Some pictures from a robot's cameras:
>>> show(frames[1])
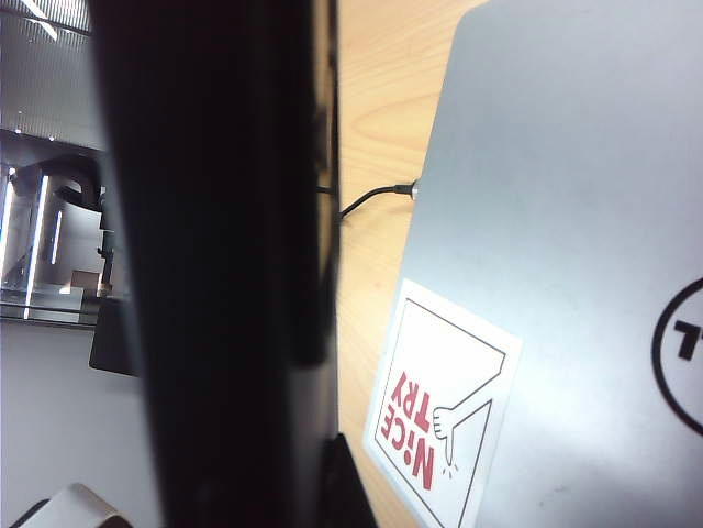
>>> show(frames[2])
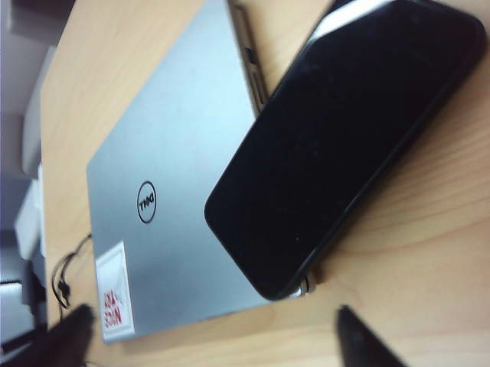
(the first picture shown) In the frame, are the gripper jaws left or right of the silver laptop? Left.
